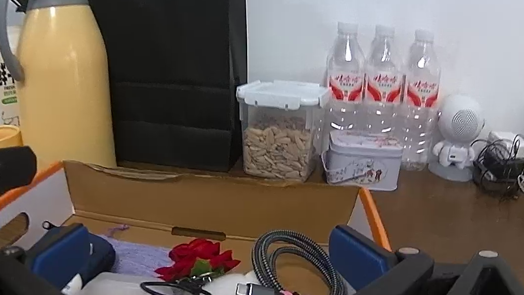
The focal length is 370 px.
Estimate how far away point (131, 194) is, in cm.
38.9
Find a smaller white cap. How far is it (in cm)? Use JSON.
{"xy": [343, 27], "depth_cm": 52.2}
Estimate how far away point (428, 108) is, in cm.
49.2
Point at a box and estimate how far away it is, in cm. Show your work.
Pixel: (283, 116)
Edge pixels: (242, 127), (320, 132)
Span in the image = √((320 − 242)² + (132 − 127)²) = 78 px
Real span ≈ 10.9 cm
Distance = focal length × real span / span in the image = 370 × 10.9 / 78 = 51.7 cm
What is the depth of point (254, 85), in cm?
54.1
